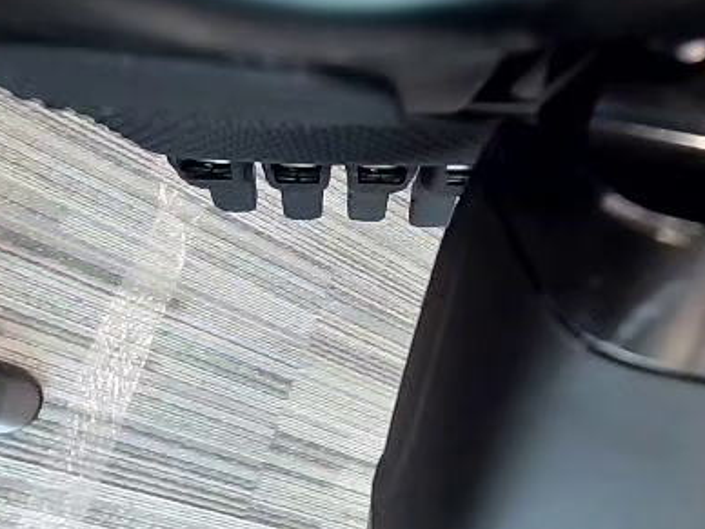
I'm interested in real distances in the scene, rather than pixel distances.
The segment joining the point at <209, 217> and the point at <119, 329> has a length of 14.5cm.
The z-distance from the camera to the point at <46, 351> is 49.7cm.
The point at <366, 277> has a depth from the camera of 65.4cm.
